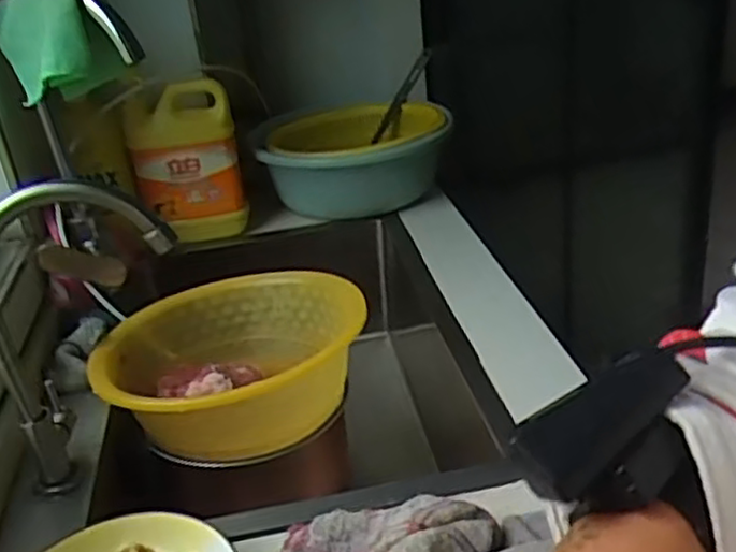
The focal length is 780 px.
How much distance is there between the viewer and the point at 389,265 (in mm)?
1100

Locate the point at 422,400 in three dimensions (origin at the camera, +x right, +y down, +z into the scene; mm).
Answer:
(76, 172, 1086)

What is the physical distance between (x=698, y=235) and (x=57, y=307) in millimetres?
1591

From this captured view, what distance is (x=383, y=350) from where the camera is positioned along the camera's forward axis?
1134mm

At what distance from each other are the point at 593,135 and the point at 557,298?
15.44 inches

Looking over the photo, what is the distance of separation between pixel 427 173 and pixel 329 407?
0.438 metres

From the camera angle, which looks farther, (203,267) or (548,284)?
(548,284)

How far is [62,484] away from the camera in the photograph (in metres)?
0.666

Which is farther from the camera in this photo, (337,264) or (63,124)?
(337,264)

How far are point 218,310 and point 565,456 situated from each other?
2.267 ft

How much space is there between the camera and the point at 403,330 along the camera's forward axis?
1.155 metres

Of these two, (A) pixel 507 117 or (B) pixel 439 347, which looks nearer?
(B) pixel 439 347

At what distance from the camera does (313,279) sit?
0.906m

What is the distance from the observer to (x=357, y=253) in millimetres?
1160

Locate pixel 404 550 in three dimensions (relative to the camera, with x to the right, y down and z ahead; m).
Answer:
(0.024, 0.184, 0.525)

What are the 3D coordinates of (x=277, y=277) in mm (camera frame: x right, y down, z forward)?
(-107, 2, 933)

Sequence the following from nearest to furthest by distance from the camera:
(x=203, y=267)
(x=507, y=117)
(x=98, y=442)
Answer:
1. (x=98, y=442)
2. (x=203, y=267)
3. (x=507, y=117)

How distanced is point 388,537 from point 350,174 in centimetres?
59.1

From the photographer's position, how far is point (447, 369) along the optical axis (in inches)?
43.78

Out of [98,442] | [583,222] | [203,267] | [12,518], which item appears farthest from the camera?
[583,222]

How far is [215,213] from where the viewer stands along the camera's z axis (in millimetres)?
1044

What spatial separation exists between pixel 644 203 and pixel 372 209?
99.0 cm

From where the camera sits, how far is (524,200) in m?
1.743
